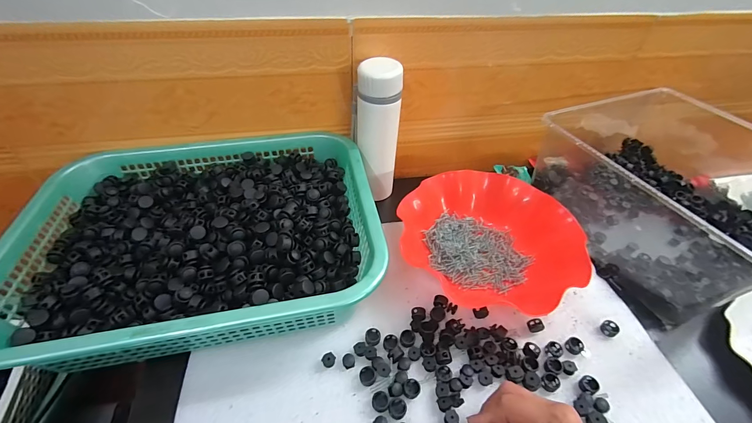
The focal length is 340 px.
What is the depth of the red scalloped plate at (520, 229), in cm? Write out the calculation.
Opposite edges: (398, 242), (586, 242)
Physical size ≈ 25.3 cm
Size in pixels = 586 − 398 = 188 px
Distance from the camera = focal length × physical size / size in pixels = 340 × 25.3 / 188 = 45.8 cm
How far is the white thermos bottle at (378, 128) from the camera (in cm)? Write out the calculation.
Opposite edges: (381, 56), (374, 200)
Physical size ≈ 21.1 cm
Size in pixels = √((381 − 374)² + (200 − 56)²) = 144 px
Distance from the camera = focal length × physical size / size in pixels = 340 × 21.1 / 144 = 49.8 cm
